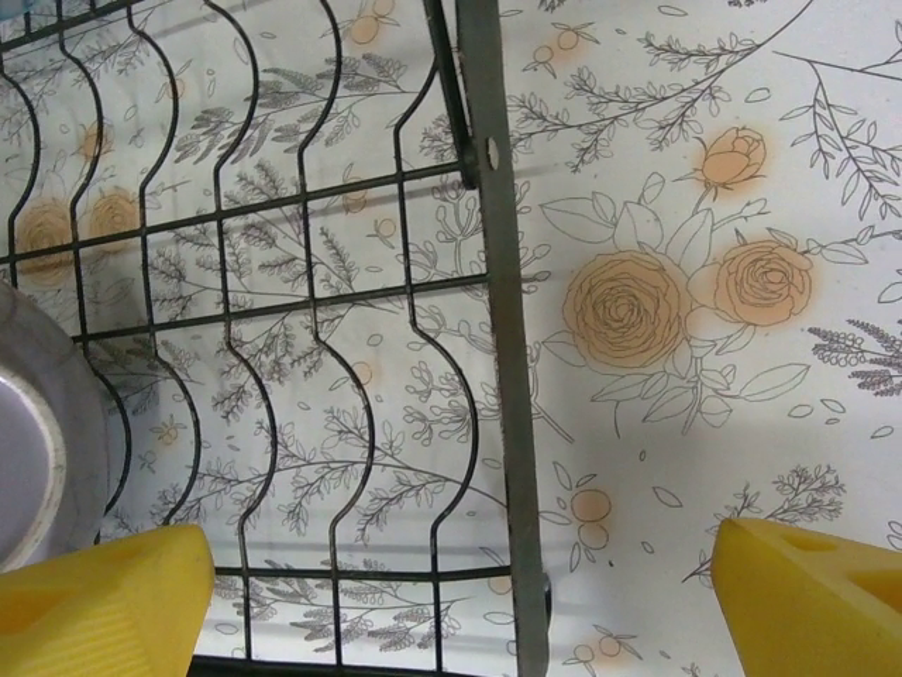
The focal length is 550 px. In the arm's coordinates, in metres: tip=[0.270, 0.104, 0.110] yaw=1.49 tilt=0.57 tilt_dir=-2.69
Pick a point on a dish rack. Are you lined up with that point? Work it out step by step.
Dish rack: pixel (474, 90)
Spot straight below the gripper: (548, 454)
Gap right in the image ~ -0.004 m
Gap up in the image ~ 0.094 m
Image right, in the arm's axes = (cos(yaw), sin(yaw)) = (cos(1.49), sin(1.49)) = (0.081, 0.997)
Image up, in the arm's axes = (-sin(yaw), cos(yaw)) = (-0.997, 0.081)
Move = gap right * image right + gap up * image up = -0.004 * (0.081, 0.997) + 0.094 * (-0.997, 0.081) = (-0.094, 0.004) m
New position = tip + move = (0.270, 0.104) + (-0.094, 0.004) = (0.176, 0.108) m
Distance to move = sqrt((-0.094)**2 + 0.004**2) = 0.094 m
Lined up (within 0.02 m)? 0.094 >= 0.02, so no
